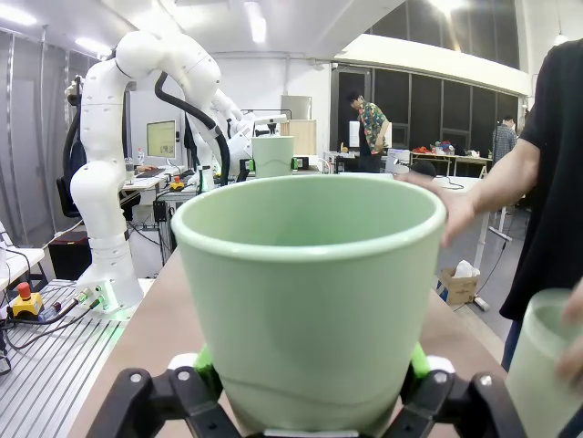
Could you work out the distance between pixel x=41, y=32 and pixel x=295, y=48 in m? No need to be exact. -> I get 3.8 m.
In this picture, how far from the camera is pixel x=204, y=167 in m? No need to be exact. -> Pixel x=204, y=167 sits about 2.2 m away.
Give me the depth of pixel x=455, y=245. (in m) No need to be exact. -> It's roughly 3.4 m from the lens.
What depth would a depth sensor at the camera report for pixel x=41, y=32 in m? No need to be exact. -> It's 2.4 m away.
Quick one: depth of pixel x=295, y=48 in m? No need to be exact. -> The camera is 4.7 m from pixel x=295, y=48.
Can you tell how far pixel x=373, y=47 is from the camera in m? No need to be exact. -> It's 5.0 m away.
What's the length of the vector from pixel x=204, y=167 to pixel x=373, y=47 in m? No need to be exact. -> I get 4.4 m.
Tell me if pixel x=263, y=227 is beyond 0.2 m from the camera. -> No.
